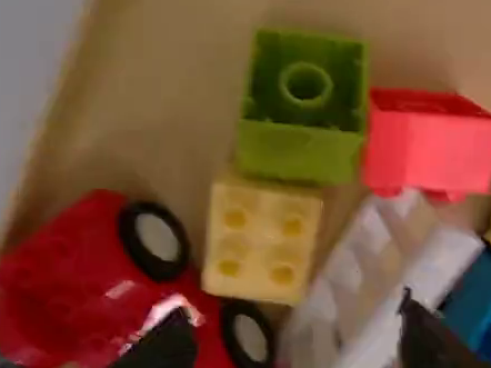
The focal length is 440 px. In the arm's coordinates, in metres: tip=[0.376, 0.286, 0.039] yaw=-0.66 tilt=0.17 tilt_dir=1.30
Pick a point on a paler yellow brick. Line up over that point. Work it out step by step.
Paler yellow brick: pixel (263, 238)
Spot straight below the gripper: (304, 249)
Offset right in the image: about -0.012 m
Offset up in the image: about 0.003 m
Image right, in the arm's axes = (cos(yaw), sin(yaw)) = (cos(-0.66), sin(-0.66)) = (0.790, -0.613)
Image up, in the arm's axes = (-sin(yaw), cos(yaw)) = (0.613, 0.790)
Move = offset right * image right + offset up * image up = -0.012 * (0.790, -0.613) + 0.003 * (0.613, 0.790) = (-0.008, 0.010) m
Goal = tip + move = (0.376, 0.286) + (-0.008, 0.010) = (0.368, 0.296) m
Length of the move = sqrt((-0.008)^2 + 0.010^2) = 0.013 m
Already lined up (within 0.02 m)? 0.013 < 0.02, so yes
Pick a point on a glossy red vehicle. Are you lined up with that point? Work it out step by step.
Glossy red vehicle: pixel (174, 299)
Spot straight below the gripper: (304, 249)
Offset right in the image: about -0.041 m
Offset up in the image: about -0.016 m
Image right, in the arm's axes = (cos(yaw), sin(yaw)) = (cos(-0.66), sin(-0.66)) = (0.790, -0.613)
Image up, in the arm's axes = (-sin(yaw), cos(yaw)) = (0.613, 0.790)
Move = offset right * image right + offset up * image up = -0.041 * (0.790, -0.613) + (-0.016) * (0.613, 0.790) = (-0.042, 0.012) m
Goal = tip + move = (0.376, 0.286) + (-0.042, 0.012) = (0.334, 0.298) m
Length of the move = sqrt((-0.042)^2 + 0.012^2) = 0.044 m
Lined up (within 0.02 m)? 0.044 >= 0.02, so no
